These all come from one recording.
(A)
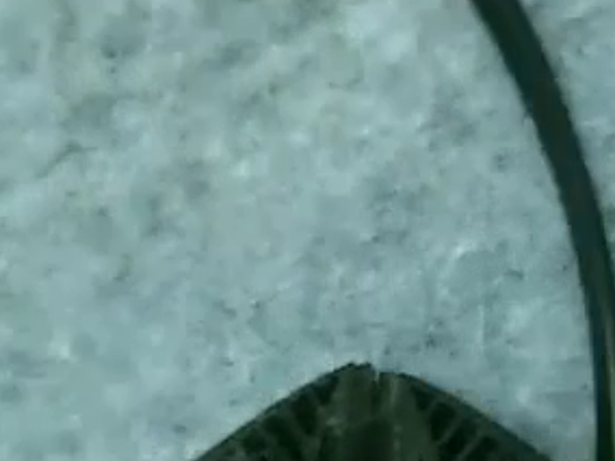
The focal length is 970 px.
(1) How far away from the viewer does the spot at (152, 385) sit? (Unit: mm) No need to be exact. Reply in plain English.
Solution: Roughly 134 millimeters.
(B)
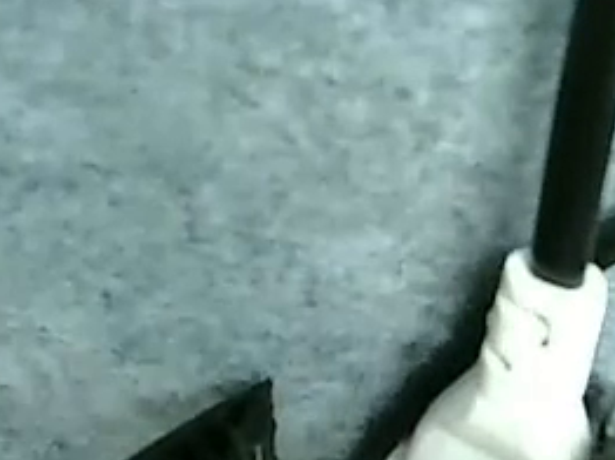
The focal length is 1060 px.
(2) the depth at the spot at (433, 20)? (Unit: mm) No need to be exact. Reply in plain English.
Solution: The spot at (433, 20) sits about 89 millimeters away.
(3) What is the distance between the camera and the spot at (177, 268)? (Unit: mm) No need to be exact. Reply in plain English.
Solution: That's 109 millimeters.
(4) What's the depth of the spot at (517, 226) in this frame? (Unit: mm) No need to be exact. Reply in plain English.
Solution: That's 104 millimeters.
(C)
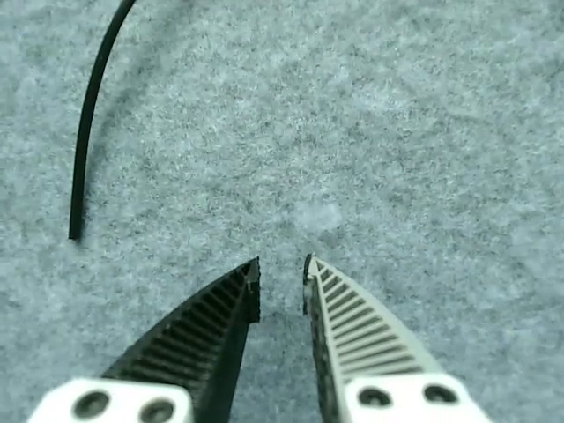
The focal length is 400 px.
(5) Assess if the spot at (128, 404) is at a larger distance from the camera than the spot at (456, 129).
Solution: Nope
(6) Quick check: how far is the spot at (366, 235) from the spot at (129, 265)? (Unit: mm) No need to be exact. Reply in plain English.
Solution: 84 millimeters
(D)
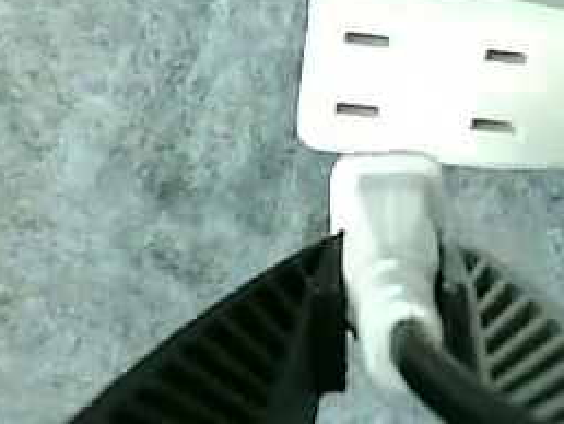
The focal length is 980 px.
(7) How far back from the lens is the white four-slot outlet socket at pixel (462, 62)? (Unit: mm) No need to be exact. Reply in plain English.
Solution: That's 150 millimeters.
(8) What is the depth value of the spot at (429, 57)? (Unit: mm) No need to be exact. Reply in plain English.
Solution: Close to 150 millimeters.
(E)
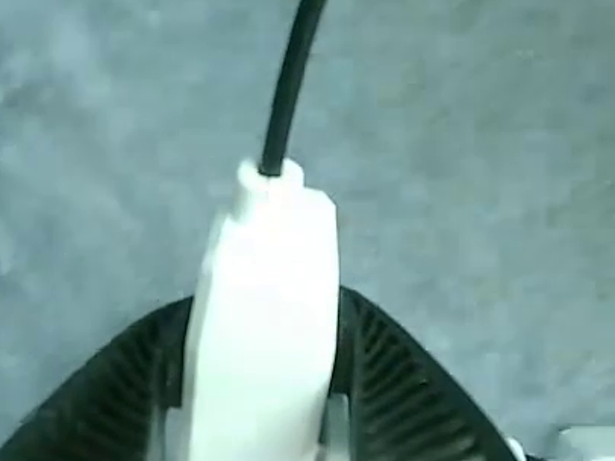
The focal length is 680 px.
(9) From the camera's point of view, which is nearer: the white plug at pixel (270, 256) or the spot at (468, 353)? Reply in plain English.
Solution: I'd say the white plug at pixel (270, 256).
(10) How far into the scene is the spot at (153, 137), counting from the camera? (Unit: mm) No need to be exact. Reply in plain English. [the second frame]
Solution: The depth is 98 millimeters.
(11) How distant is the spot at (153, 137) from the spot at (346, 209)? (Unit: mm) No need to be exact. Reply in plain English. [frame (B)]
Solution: About 20 millimeters, straight-line.
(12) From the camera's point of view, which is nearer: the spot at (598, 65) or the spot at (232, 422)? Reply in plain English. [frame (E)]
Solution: Closer: the spot at (232, 422)
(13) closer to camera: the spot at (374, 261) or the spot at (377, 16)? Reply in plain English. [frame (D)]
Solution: The spot at (374, 261) is the nearer one.
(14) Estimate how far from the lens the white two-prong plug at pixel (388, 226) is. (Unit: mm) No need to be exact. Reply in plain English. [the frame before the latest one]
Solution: It's about 131 millimeters away.
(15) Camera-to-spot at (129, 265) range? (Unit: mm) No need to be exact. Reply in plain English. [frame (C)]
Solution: That's 142 millimeters.
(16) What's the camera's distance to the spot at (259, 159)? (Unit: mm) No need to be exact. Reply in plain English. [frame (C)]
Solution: It's about 140 millimeters away.
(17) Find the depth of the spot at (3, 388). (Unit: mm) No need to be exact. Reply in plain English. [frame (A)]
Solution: 139 millimeters, roughly.
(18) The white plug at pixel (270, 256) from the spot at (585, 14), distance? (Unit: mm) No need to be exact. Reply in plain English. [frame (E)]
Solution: Just about 126 millimeters.
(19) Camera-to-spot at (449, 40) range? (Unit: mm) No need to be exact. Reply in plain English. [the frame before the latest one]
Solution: I'd say 148 millimeters.
